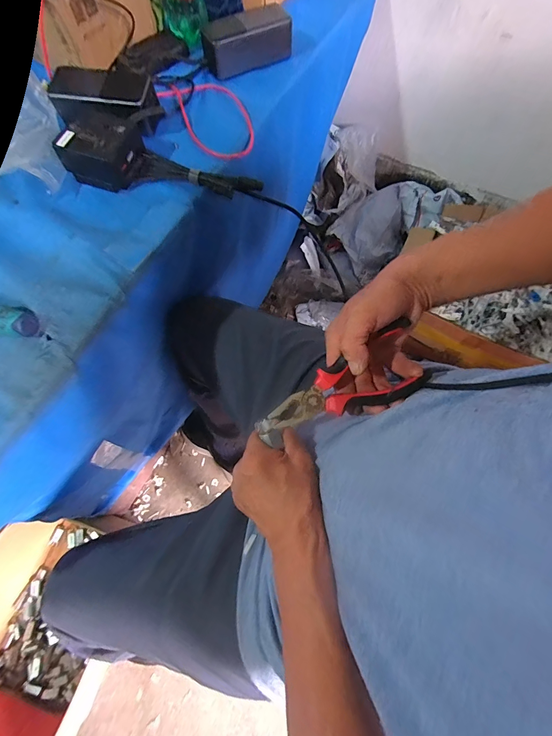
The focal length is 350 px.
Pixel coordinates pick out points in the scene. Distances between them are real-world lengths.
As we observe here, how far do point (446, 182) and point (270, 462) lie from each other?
0.935 metres

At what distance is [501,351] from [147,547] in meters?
0.778

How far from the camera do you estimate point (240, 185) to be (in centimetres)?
43.8

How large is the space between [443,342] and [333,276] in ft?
1.144

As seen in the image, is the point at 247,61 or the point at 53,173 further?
the point at 247,61

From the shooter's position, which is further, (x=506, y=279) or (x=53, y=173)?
(x=53, y=173)

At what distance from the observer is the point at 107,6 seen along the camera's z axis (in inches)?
18.77

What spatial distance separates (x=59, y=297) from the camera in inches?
14.85

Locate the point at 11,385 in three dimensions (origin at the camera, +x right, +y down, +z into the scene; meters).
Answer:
(-0.266, 0.018, 0.348)

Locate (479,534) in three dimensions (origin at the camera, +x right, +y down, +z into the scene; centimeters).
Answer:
(11.1, 9.1, 18.9)

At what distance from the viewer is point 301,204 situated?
0.889 meters

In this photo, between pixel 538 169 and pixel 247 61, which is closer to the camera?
pixel 247 61

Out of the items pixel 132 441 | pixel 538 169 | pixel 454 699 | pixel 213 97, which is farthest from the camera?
pixel 538 169

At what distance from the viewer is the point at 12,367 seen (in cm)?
35.5

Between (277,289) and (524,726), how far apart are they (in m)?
0.947

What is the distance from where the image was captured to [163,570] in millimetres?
376

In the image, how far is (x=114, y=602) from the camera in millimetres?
396

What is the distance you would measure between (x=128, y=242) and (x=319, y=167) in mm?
613

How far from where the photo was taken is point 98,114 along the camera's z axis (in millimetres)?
431

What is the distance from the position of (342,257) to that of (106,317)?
744 mm

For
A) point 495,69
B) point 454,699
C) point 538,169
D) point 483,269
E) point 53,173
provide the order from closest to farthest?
point 454,699
point 483,269
point 53,173
point 495,69
point 538,169

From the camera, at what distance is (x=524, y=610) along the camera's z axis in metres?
0.161

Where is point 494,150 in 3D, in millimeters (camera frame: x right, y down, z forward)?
(511, -510, 810)
